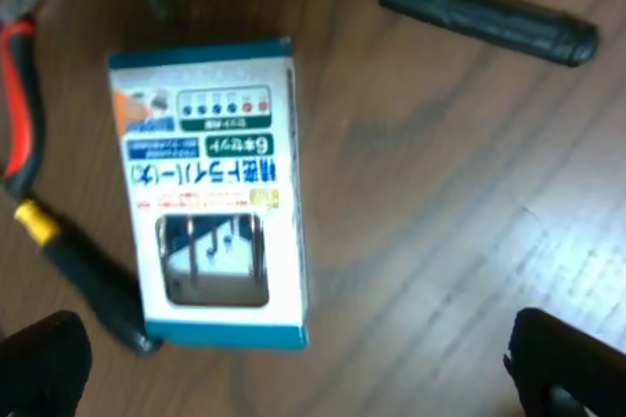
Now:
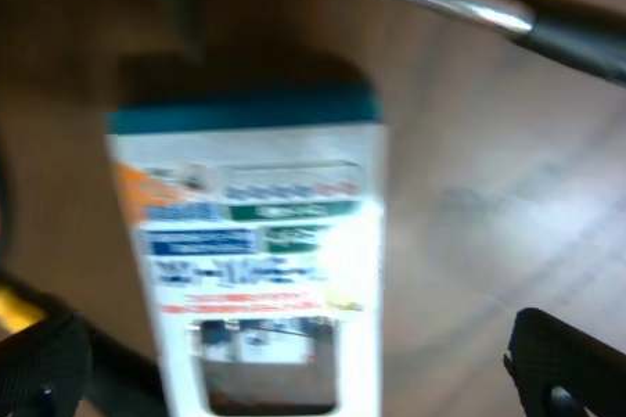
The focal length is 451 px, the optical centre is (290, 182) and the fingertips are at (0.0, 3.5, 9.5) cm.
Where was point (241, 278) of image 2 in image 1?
[190, 178]
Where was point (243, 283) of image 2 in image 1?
[192, 182]
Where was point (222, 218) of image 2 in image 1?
[177, 129]
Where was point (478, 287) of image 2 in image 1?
[387, 211]
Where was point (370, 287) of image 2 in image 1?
[285, 187]
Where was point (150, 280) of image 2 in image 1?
[129, 182]
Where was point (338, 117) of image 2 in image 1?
[256, 54]
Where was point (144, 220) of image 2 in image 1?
[127, 133]
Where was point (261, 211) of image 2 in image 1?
[203, 124]
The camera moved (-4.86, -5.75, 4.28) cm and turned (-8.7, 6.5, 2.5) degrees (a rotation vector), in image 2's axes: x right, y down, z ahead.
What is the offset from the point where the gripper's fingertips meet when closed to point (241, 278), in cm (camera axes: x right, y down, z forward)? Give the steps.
Match in image 1: (190, 178)
Lens distortion: small
Without the rotation = (190, 178) rotated by (8.7, -6.5, -2.5) degrees = (131, 113)
Parallax in y = 113 - 278 = -165 px
Pixels from centre = 113 - 182 = -69 px
Depth = (focal length * move down - pixels from centre * move ahead) / parallax = (451 * (-5.75) - (-69) * 4.28) / (-165) = (-2593.25 - (-295.32)) / (-165) = -2297.93 / (-165) = 13.9 cm
Right of the camera = (x - centre x) * depth / focal length = (241 - 290) * 13.9 / 451 = -1.5 cm
Down from the camera = (y - centre y) * depth / focal length = (278 - 182) * 13.9 / 451 = 3.0 cm
Offset = (right, down, depth) - fingertips = (-1.5, 3.0, 13.9) - (0.0, 3.5, 9.5) = (-1.5, -0.5, 4.4) cm
Would the fingertips close on that exact spot? no
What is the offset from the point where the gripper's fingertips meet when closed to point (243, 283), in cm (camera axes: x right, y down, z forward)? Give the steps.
Match in image 1: (192, 182)
Lens distortion: small
Without the rotation = (192, 182) rotated by (8.7, -6.5, -2.5) degrees = (134, 117)
Parallax in y = 117 - 283 = -166 px
Pixels from centre = 117 - 182 = -65 px
Depth = (focal length * move down - pixels from centre * move ahead) / parallax = (451 * (-5.75) - (-65) * 4.28) / (-166) = (-2593.25 - (-278.2)) / (-166) = -2315.05 / (-166) = 13.9 cm
Right of the camera = (x - centre x) * depth / focal length = (243 - 290) * 13.9 / 451 = -1.4 cm
Down from the camera = (y - centre y) * depth / focal length = (283 - 182) * 13.9 / 451 = 3.1 cm
Offset = (right, down, depth) - fingertips = (-1.4, 3.1, 13.9) - (0.0, 3.5, 9.5) = (-1.4, -0.4, 4.4) cm
Would the fingertips close on that exact spot? no
